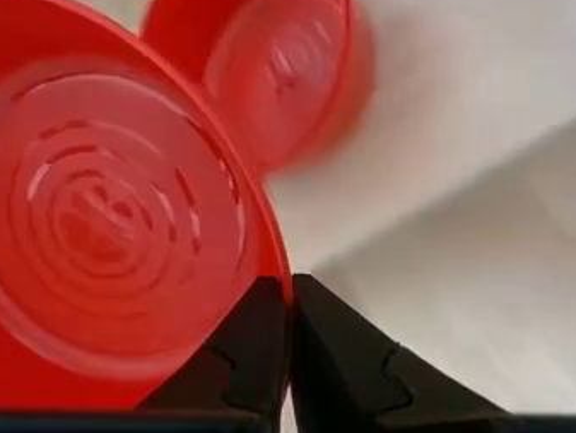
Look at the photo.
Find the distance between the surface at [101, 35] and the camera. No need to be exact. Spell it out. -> One hundred eight millimetres.
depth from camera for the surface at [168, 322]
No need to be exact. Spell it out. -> One hundred thirty-seven millimetres.
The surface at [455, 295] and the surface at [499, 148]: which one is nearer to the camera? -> The surface at [499, 148].
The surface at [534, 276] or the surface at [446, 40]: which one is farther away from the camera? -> The surface at [534, 276].
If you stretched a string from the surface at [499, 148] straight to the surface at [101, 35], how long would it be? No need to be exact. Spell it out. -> One hundred sixty-six millimetres.
